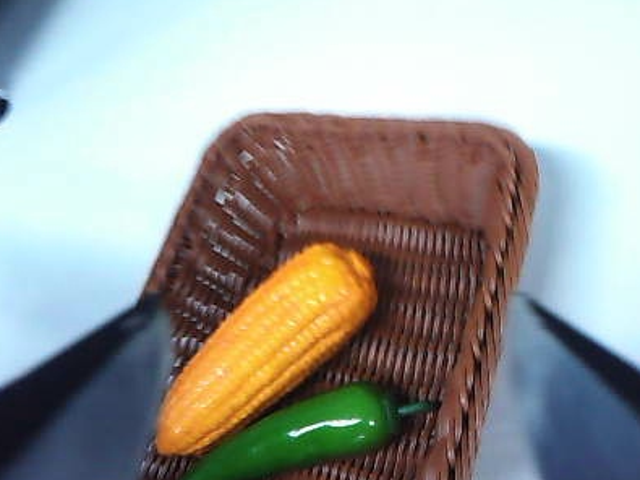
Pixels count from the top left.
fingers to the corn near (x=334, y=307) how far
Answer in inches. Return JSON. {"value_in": 9.0}
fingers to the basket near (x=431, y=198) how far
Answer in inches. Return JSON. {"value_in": 10.8}
